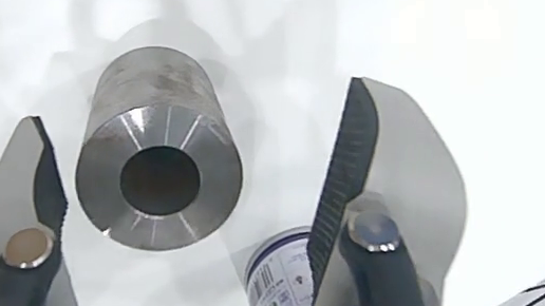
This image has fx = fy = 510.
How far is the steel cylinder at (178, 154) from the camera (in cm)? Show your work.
True size ≈ 3.6 cm
Endpoints: (85, 132), (242, 169)
Size in the image = √((242 - 85)² + (169 - 132)²) = 161 px
Distance = focal length × true size / size in the image = 510 × 3.6 / 161 = 11.4 cm
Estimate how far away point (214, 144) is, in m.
0.12
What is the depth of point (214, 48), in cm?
15.8
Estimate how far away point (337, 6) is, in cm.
15.6
